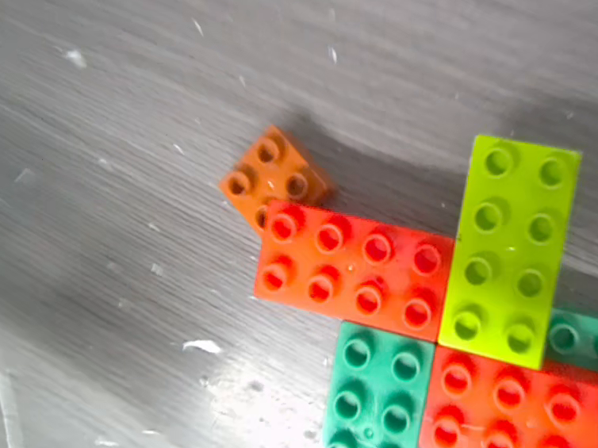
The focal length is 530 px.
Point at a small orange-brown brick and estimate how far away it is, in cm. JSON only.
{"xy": [270, 175], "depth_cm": 20.2}
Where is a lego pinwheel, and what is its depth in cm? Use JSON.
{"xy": [481, 342], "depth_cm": 15.8}
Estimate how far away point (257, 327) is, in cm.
22.4
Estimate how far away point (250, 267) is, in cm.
22.5
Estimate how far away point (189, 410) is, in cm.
23.1
